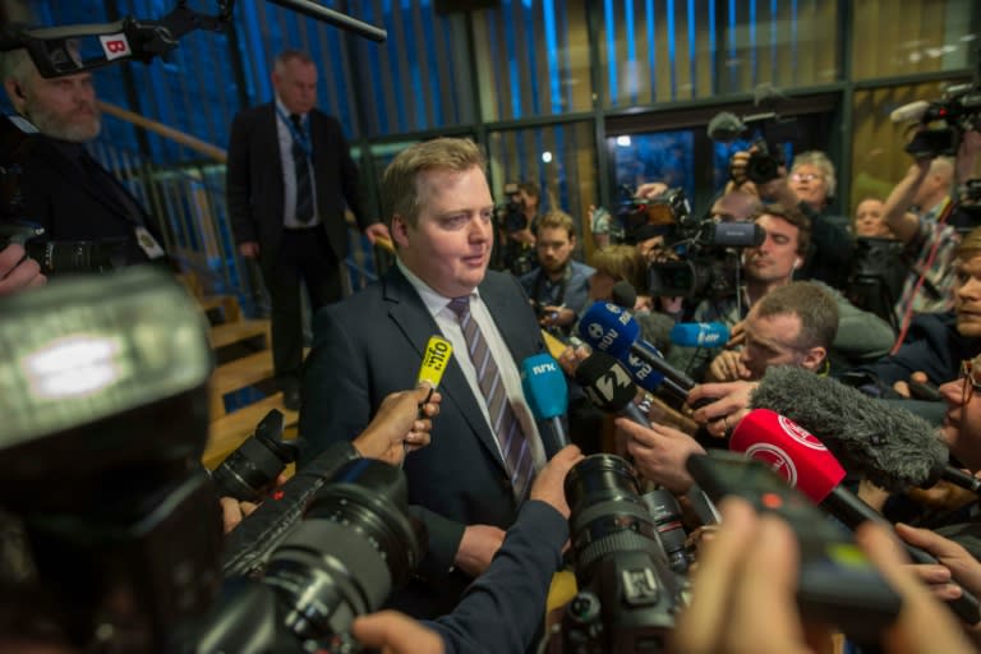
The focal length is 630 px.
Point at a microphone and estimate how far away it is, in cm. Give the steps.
Pixel: (860, 429)
Edges: (763, 378), (975, 491)
Size in the image = sqrt((975 - 763)**2 + (491 - 378)**2) = 240 px
Physical size ~ 25.7 cm
Distance from the camera = focal length * physical size / size in the image = 630 * 25.7 / 240 = 67.5 cm
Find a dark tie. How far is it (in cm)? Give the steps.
Pixel: (496, 400)
Edges: (460, 298), (526, 489)
Size in the image = sqrt((526 - 460)**2 + (489 - 298)**2) = 202 px
Physical size ~ 30.2 cm
Distance from the camera = focal length * physical size / size in the image = 630 * 30.2 / 202 = 94.2 cm
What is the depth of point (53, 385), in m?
0.275
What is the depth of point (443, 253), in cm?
90.3
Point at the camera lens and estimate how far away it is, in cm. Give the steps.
Pixel: (346, 551)
Edges: (293, 631), (400, 471)
Size in the image = sqrt((400 - 293)**2 + (631 - 471)**2) = 192 px
Physical size ~ 13.3 cm
Distance from the camera = focal length * physical size / size in the image = 630 * 13.3 / 192 = 43.6 cm
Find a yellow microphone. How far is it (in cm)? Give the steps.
Pixel: (432, 371)
Edges: (400, 466), (442, 337)
Size in the image = sqrt((442 - 400)**2 + (466 - 337)**2) = 136 px
Physical size ~ 17.0 cm
Distance from the camera = focal length * physical size / size in the image = 630 * 17.0 / 136 = 78.8 cm
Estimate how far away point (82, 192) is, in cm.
106.9
